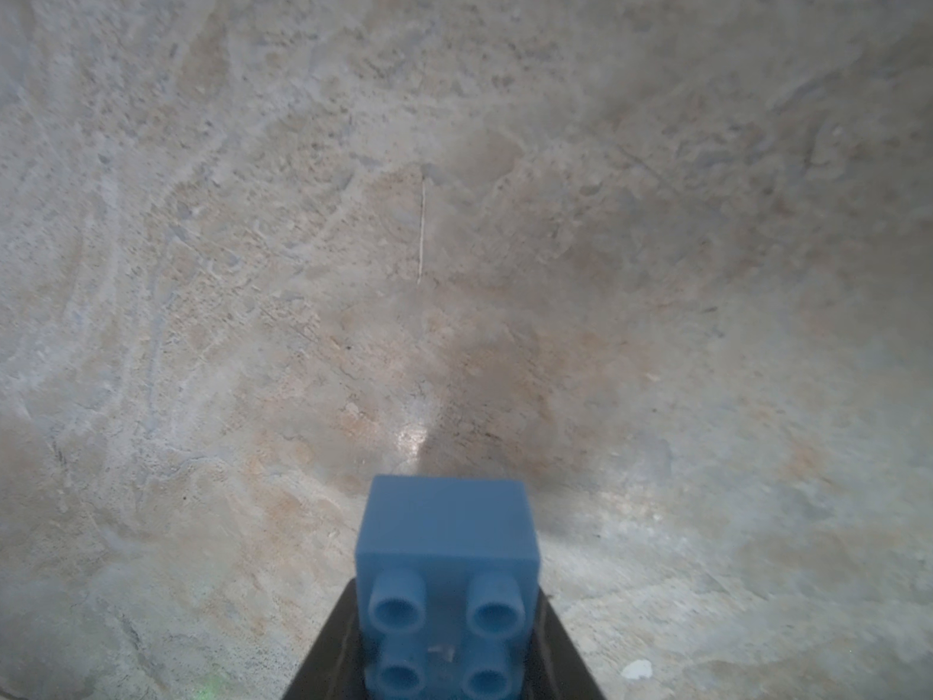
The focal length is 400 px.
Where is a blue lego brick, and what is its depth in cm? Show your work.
Position in the image: (446, 558)
Endpoints: (357, 587), (538, 587)
Size in the image = 538 - 357 = 181 px
Physical size ≈ 3.4 cm
Distance = focal length · physical size / size in the image = 400 · 3.4 / 181 = 7.5 cm
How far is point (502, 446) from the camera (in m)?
0.116
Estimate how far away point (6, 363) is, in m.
0.149
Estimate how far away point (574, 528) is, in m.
0.117
